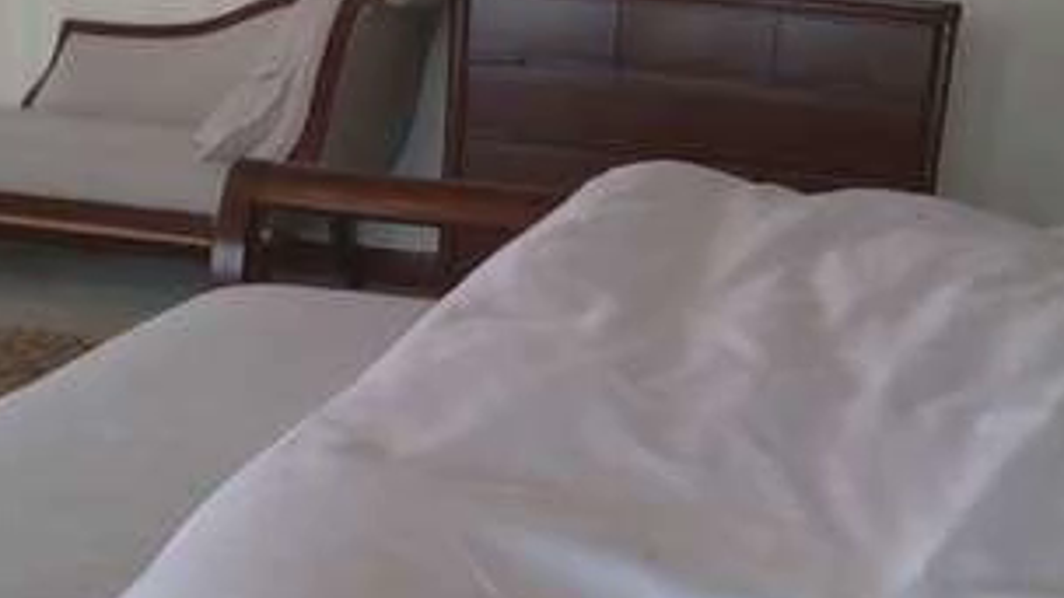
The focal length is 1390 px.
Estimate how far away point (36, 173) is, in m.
3.098
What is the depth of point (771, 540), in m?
0.614
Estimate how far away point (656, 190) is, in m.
1.491
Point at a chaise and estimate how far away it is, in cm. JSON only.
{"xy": [358, 29], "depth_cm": 298.8}
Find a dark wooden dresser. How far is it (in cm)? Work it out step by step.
Pixel: (586, 71)
Edges: (453, 74), (946, 95)
Span in pixels = sqrt((946 - 453)^2 + (95 - 74)^2) = 493 px
Actual span: about 112.6 cm
Depth = focal length * actual span / span in pixels = 1390 * 112.6 / 493 = 317.5 cm
